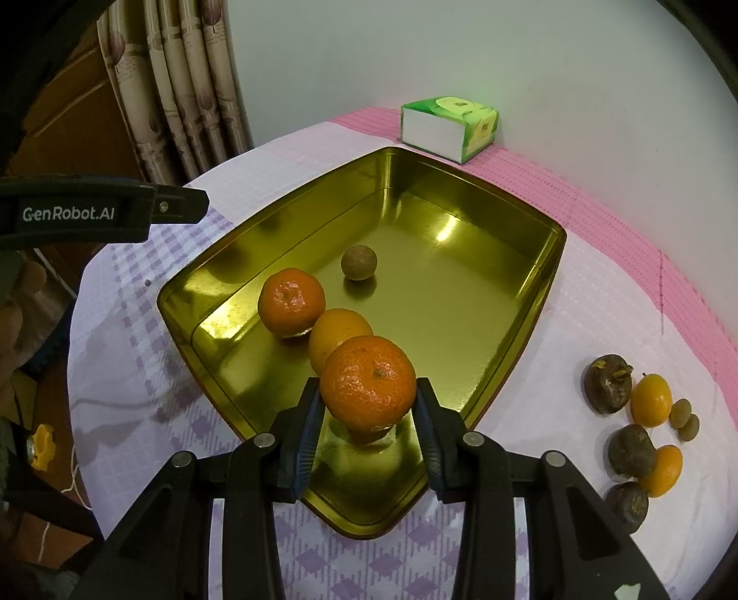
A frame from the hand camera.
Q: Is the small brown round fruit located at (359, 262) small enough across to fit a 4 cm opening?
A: yes
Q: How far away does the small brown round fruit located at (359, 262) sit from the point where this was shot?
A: Close to 7.4 in.
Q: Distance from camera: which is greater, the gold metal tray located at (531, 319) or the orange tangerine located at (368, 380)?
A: That would be the gold metal tray.
